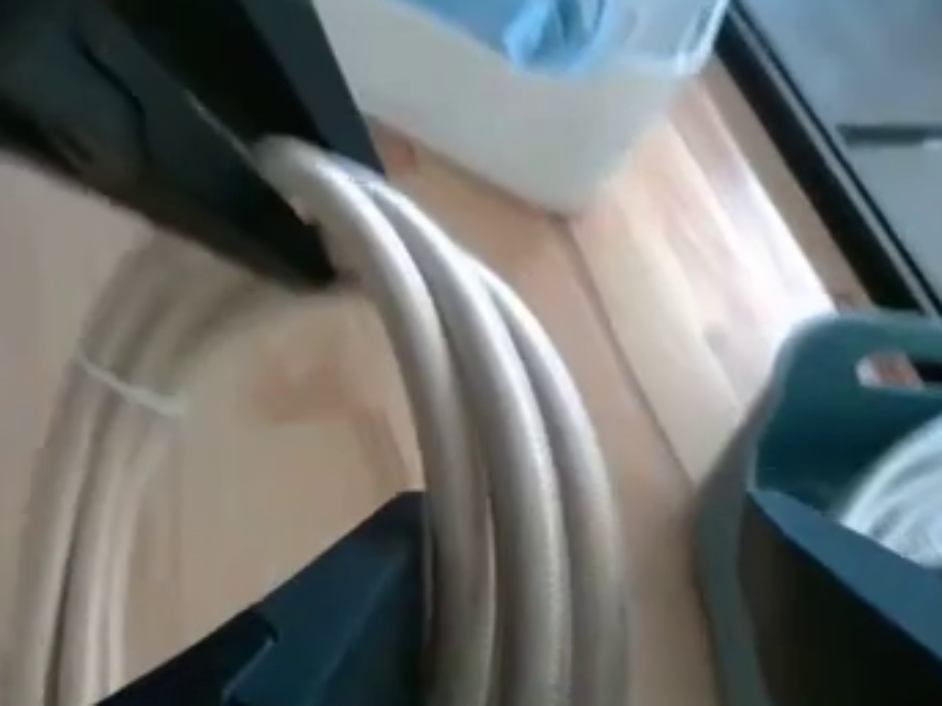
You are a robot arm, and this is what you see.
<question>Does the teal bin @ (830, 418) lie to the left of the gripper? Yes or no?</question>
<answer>No</answer>
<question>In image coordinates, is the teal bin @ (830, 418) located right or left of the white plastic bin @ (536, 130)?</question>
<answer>Right</answer>
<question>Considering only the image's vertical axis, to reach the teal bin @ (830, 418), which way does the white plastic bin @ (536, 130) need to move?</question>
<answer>Down</answer>
